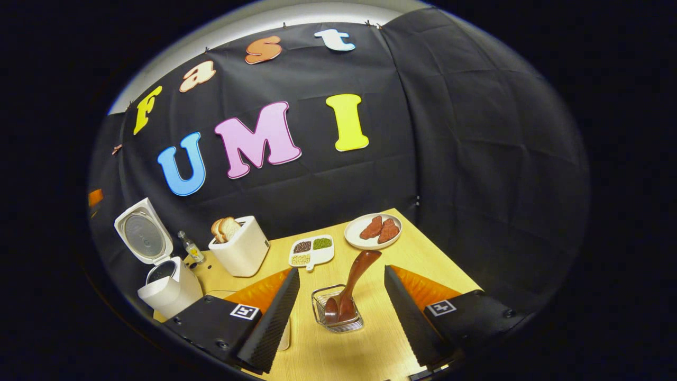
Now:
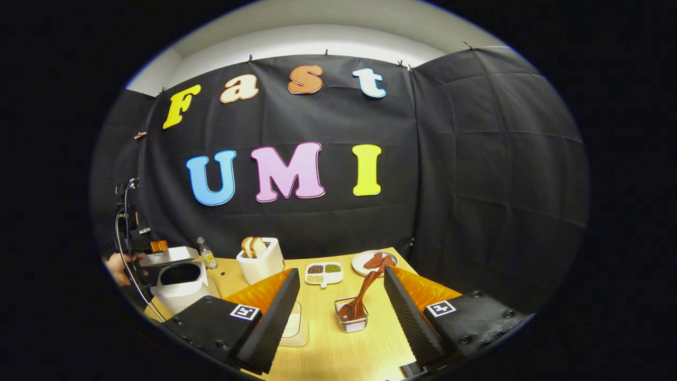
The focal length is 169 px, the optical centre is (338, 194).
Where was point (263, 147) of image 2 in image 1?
[225, 121]
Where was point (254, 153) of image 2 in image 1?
[217, 129]
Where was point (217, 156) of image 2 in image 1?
[183, 143]
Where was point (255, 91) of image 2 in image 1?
[212, 72]
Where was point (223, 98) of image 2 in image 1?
[182, 88]
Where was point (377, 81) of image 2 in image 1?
[344, 38]
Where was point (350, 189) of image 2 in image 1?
[331, 144]
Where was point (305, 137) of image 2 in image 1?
[270, 99]
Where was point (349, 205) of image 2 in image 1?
[333, 163]
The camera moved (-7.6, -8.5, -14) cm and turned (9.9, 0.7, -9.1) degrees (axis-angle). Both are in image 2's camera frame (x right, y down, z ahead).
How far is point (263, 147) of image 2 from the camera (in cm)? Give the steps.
Match in image 1: (225, 121)
Lens distortion: too large to triangulate
Estimated depth ≈ 77.1 cm
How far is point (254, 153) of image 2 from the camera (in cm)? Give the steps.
Match in image 1: (217, 129)
Lens distortion: too large to triangulate
Estimated depth ≈ 76.3 cm
